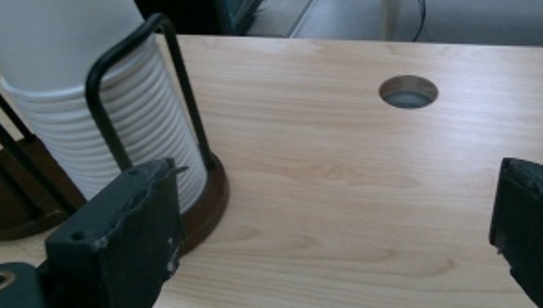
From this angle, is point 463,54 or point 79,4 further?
point 463,54

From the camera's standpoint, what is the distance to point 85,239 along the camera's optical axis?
6.5 cm

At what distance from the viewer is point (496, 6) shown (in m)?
1.750

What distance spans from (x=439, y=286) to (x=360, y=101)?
172mm

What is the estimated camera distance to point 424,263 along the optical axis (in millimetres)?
218

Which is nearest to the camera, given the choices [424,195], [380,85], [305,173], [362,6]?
[424,195]

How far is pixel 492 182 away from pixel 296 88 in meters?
0.182

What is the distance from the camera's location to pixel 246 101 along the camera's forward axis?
35.7 centimetres

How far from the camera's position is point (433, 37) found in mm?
1636

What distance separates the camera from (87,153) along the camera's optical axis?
20.8cm

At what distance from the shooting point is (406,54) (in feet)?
1.240

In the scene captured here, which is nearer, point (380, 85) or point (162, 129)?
point (162, 129)

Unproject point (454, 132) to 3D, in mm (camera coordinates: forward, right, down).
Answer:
(289, 137, -16)

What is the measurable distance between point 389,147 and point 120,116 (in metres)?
0.184

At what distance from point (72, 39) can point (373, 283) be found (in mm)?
188

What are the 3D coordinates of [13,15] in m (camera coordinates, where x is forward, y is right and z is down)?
(0.166, -0.101, -0.055)

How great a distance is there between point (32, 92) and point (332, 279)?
176mm

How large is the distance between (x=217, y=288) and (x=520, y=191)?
185 mm

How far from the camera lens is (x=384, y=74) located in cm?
35.8

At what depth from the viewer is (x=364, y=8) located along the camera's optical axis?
1907 mm

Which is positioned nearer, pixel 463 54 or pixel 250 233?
pixel 250 233

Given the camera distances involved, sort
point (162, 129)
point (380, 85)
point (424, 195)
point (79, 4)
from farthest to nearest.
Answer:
point (380, 85)
point (424, 195)
point (162, 129)
point (79, 4)

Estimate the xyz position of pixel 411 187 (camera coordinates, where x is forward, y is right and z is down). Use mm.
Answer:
(259, 94, 23)
